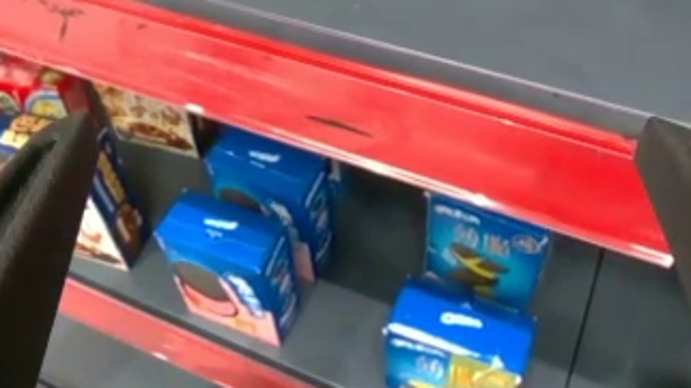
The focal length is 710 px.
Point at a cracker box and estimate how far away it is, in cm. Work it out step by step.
Location: (227, 246)
Endpoints: (157, 234), (299, 292)
Apparent span = √((299 - 157)² + (292 - 234)²) = 153 px
Actual span ≈ 12.6 cm
Distance = focal length × actual span / apparent span = 710 × 12.6 / 153 = 58.5 cm
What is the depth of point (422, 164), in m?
0.268
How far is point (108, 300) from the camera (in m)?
0.647
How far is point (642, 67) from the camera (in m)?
0.249
